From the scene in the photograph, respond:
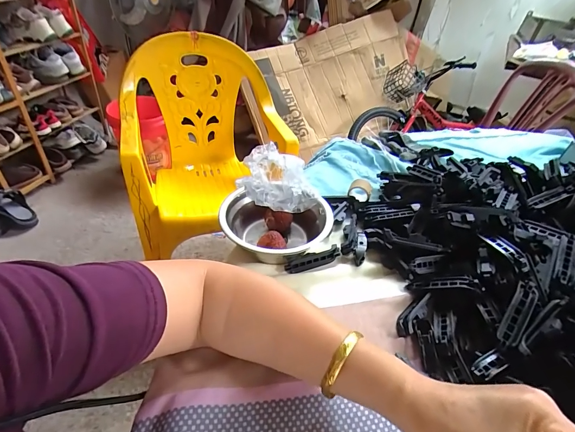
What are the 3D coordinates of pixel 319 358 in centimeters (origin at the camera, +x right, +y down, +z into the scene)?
(2.4, 10.9, 25.4)

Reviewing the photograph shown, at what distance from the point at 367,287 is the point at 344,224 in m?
0.11

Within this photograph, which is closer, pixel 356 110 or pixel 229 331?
pixel 229 331

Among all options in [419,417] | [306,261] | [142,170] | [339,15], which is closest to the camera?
[419,417]

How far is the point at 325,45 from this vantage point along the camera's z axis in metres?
2.16

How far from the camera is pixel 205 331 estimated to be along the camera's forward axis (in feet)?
0.94

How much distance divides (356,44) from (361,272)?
215.0 centimetres

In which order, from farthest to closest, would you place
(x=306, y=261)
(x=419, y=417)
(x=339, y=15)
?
1. (x=339, y=15)
2. (x=306, y=261)
3. (x=419, y=417)

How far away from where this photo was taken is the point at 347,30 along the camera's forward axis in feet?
6.89

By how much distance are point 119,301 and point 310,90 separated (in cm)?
196.6

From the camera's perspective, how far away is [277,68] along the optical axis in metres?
2.23

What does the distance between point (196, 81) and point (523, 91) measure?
56.94 inches

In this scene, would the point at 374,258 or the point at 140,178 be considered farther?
the point at 140,178

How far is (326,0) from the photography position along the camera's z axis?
2456 mm

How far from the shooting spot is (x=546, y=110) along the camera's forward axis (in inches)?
52.13

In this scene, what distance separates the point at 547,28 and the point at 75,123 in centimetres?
281.6

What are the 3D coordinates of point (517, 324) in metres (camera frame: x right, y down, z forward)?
(0.215, 0.101, 0.309)

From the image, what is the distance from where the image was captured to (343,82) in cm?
203.2

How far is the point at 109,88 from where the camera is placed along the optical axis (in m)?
2.20

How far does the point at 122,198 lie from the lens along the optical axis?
1.88m

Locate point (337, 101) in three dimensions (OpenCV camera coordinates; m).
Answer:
(0.316, -0.722, 2.078)

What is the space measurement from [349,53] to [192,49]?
3.747ft

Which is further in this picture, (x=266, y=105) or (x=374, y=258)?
(x=266, y=105)
